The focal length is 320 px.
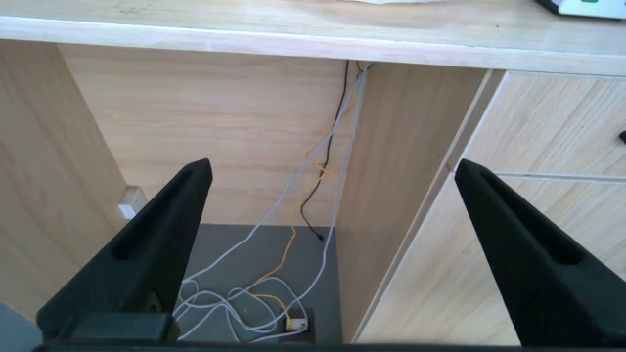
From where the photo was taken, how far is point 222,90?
0.87m

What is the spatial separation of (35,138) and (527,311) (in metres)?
0.94

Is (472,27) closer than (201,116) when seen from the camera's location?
Yes

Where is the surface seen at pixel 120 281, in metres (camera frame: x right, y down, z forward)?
(-0.045, 0.023, 0.075)

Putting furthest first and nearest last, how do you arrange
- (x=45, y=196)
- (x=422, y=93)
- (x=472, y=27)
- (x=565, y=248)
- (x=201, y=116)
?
1. (x=201, y=116)
2. (x=45, y=196)
3. (x=422, y=93)
4. (x=472, y=27)
5. (x=565, y=248)

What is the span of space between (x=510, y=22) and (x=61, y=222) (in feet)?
3.25

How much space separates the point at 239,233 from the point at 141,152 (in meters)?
0.46

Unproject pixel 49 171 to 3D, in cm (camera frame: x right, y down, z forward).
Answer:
(-62.7, -2.6, 77.0)

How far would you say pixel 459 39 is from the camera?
0.893 feet

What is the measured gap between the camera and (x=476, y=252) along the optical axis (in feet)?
1.68

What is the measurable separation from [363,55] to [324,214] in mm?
1011

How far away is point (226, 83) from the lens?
33.55 inches

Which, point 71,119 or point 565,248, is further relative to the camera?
point 71,119

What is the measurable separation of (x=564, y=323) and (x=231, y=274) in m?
1.18

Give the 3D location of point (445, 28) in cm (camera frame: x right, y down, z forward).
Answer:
(11.6, -13.6, 28.9)

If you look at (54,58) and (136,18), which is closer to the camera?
(136,18)

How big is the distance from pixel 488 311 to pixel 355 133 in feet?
1.78

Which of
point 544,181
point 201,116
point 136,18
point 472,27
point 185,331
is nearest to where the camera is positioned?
point 136,18

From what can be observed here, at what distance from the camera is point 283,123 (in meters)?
0.94

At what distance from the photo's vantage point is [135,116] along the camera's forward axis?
0.92 metres

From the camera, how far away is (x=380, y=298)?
648 millimetres

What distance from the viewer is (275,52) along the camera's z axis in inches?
10.03

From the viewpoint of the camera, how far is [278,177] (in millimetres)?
1101
